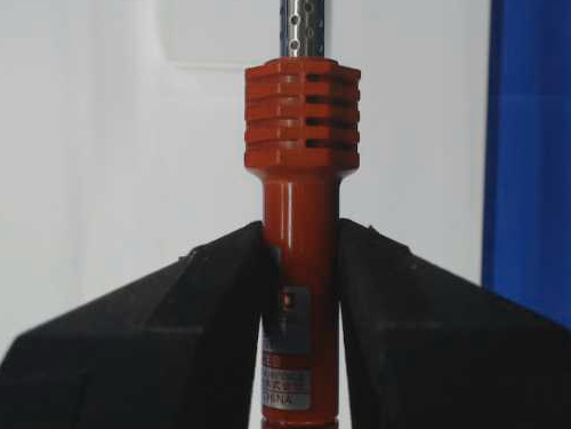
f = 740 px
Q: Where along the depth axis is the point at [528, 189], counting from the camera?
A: 34.0 centimeters
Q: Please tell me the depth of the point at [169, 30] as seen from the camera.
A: 31.4 centimeters
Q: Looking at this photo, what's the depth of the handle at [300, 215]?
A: 14.9 centimeters
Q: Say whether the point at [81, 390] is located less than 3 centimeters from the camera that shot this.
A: no
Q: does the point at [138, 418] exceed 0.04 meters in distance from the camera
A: yes
